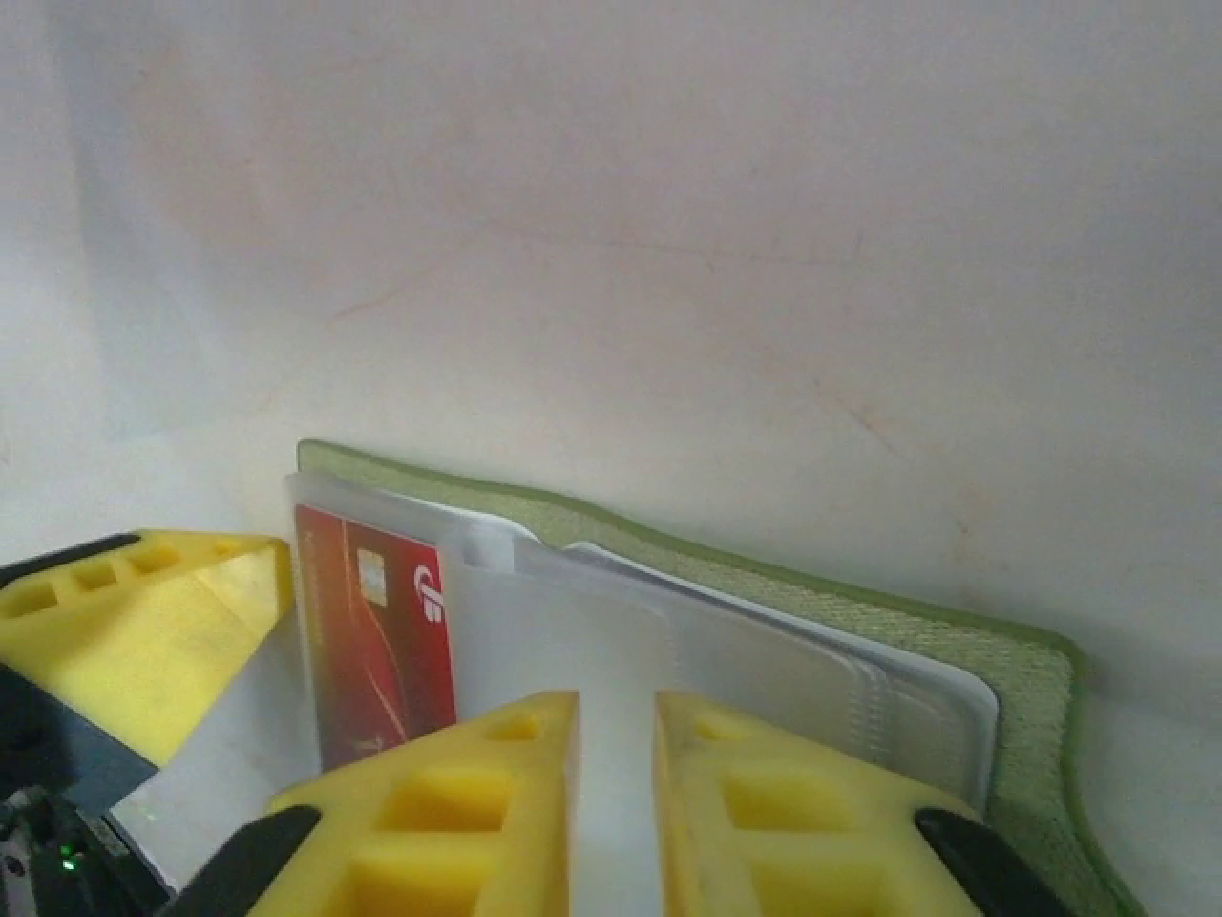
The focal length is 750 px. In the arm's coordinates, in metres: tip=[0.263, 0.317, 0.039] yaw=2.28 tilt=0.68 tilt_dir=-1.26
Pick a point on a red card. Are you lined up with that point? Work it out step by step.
Red card: pixel (380, 650)
Spot straight below the gripper: (700, 665)
Offset right in the picture ≈ -0.071 m
Offset up in the picture ≈ -0.017 m
Picture right, in the arm's axes = (cos(yaw), sin(yaw)) = (cos(2.28), sin(2.28)) = (-0.651, 0.759)
Picture up, in the arm's axes = (-sin(yaw), cos(yaw)) = (-0.759, -0.651)
Move = offset right * picture right + offset up * picture up = -0.071 * (-0.651, 0.759) + (-0.017) * (-0.759, -0.651) = (0.059, -0.043) m
Target = tip + move = (0.263, 0.317) + (0.059, -0.043) = (0.322, 0.274) m
Length of the move = sqrt(0.059^2 + (-0.043)^2) = 0.073 m
Lined up (within 0.02 m)? 0.073 >= 0.02, so no
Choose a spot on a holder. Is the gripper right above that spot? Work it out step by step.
Holder: pixel (917, 631)
Spot straight below the gripper: (700, 665)
Offset right in the picture ≈ 0.029 m
Offset up in the picture ≈ 0.014 m
Picture right, in the arm's axes = (cos(yaw), sin(yaw)) = (cos(2.28), sin(2.28)) = (-0.651, 0.759)
Picture up, in the arm's axes = (-sin(yaw), cos(yaw)) = (-0.759, -0.651)
Move = offset right * picture right + offset up * picture up = 0.029 * (-0.651, 0.759) + 0.014 * (-0.759, -0.651) = (-0.030, 0.013) m
Target = tip + move = (0.263, 0.317) + (-0.030, 0.013) = (0.233, 0.330) m
Length of the move = sqrt((-0.030)^2 + 0.013^2) = 0.033 m
Lined up (within 0.02 m)? 0.033 >= 0.02, so no
